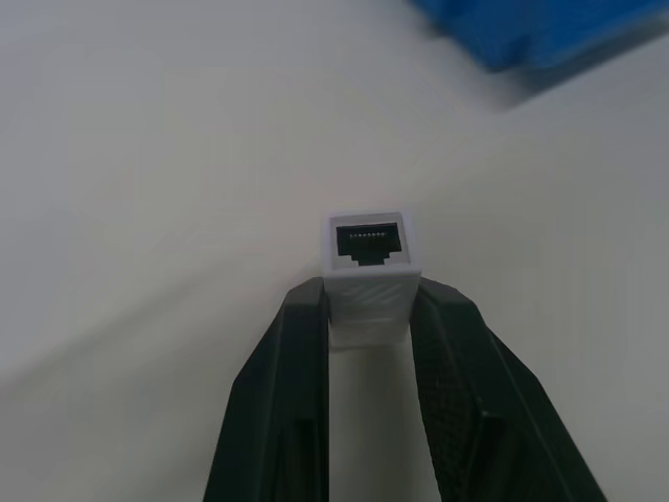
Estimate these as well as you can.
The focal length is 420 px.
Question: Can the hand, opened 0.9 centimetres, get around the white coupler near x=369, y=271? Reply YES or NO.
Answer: NO

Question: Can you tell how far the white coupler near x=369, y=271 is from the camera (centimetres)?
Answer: 8.4 centimetres

